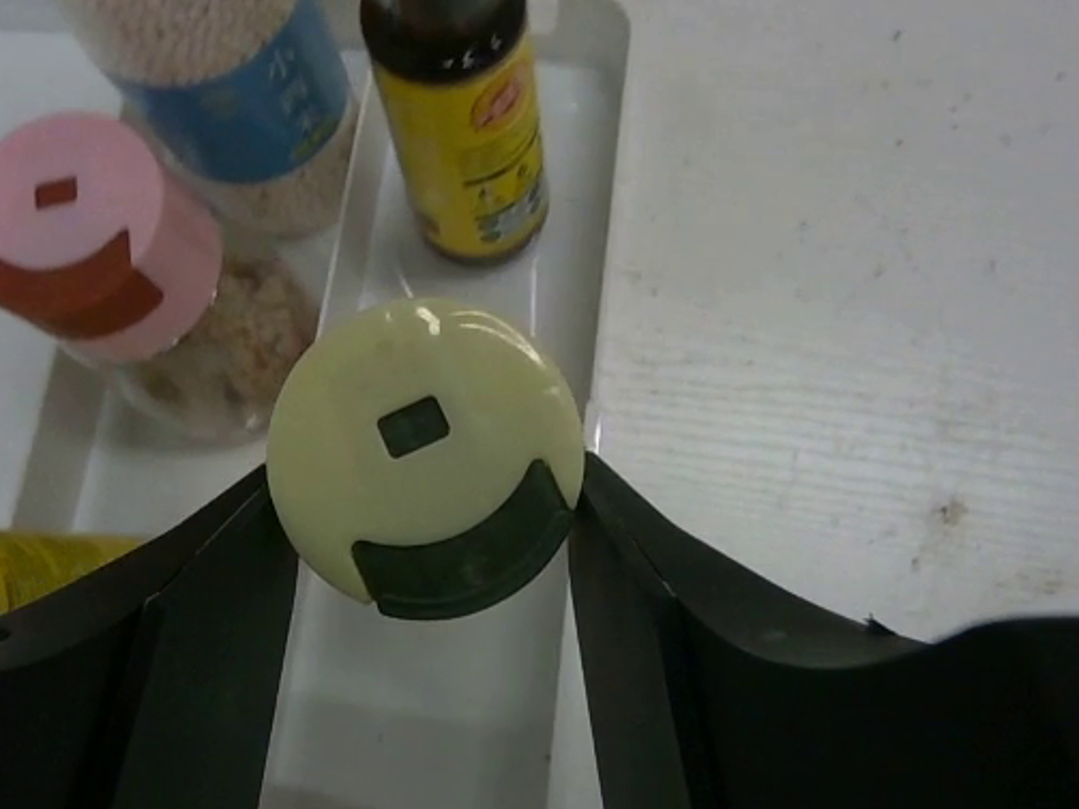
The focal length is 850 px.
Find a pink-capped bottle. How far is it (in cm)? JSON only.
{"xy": [82, 243], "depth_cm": 17.2}
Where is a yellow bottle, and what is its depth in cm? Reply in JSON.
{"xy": [453, 82], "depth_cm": 17.9}
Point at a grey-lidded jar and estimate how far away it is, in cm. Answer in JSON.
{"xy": [200, 39], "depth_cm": 18.8}
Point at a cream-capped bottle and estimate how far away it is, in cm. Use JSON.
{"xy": [425, 451], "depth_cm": 11.8}
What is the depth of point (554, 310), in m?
0.272
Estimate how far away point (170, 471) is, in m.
0.270
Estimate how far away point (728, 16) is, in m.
0.293
